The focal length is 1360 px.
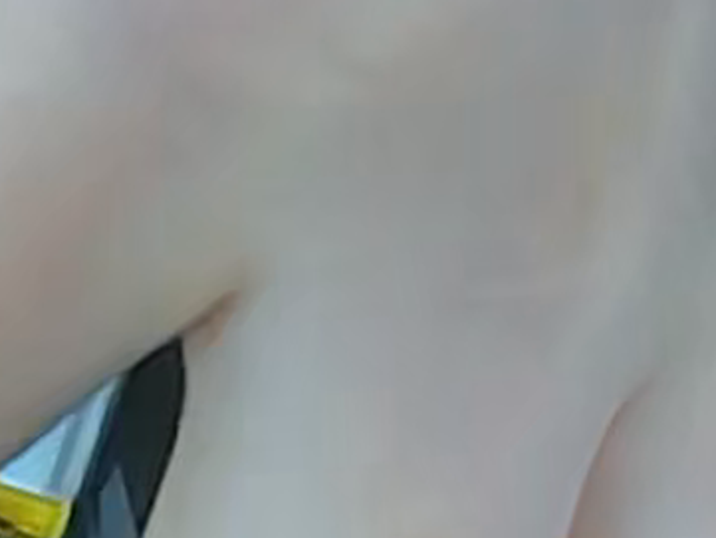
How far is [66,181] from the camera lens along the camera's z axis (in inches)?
2.81

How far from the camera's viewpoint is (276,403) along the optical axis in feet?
0.242

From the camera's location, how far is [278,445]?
73 mm

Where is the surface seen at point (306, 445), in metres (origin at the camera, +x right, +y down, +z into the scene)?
(-0.002, 0.009, 0.072)

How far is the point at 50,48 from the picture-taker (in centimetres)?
6.9

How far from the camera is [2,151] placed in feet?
0.235

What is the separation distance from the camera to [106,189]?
0.233 ft

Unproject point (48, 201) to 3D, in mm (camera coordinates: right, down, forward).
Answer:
(-15, -4, 72)

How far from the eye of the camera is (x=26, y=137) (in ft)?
0.233

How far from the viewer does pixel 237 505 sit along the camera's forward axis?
7.3cm

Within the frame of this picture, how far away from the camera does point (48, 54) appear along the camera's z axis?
0.228 ft
